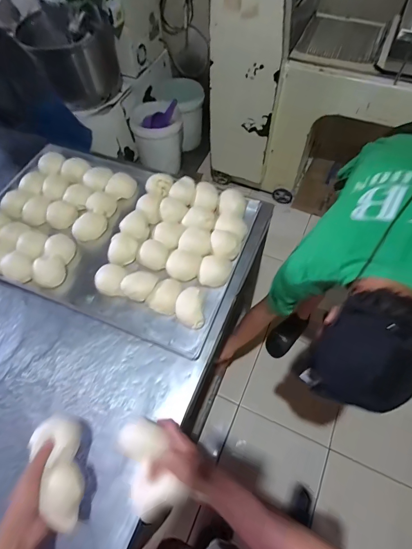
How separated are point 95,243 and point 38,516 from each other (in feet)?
1.975

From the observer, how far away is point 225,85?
1.514m

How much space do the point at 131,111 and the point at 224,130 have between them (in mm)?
725

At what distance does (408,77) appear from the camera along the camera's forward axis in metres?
1.296

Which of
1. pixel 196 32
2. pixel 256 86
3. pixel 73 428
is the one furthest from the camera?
pixel 196 32

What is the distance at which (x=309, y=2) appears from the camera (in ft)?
4.917

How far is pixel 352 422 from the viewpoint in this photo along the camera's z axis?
57.86 inches

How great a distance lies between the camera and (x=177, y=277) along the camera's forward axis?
0.787m

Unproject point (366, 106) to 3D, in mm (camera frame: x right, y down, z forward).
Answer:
(699, -735, 1405)

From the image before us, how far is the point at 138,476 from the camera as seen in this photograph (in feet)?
1.531

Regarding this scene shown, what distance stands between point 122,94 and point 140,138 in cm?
27.3

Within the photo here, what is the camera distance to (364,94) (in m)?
1.382

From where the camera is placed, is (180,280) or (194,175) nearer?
(180,280)

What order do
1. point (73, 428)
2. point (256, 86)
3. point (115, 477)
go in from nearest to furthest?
point (73, 428), point (115, 477), point (256, 86)

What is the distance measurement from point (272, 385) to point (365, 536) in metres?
0.618

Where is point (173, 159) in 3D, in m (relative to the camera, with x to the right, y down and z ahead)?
(-0.219, -0.769, 2.117)

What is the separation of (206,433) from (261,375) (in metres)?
0.368

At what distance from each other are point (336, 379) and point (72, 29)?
2126 millimetres

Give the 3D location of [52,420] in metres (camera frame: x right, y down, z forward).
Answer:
(-0.256, 0.243, 0.520)

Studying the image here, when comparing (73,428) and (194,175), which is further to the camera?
(194,175)

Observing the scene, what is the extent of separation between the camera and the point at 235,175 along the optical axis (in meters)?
1.940

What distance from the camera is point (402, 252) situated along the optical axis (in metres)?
0.615

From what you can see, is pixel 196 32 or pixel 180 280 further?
pixel 196 32
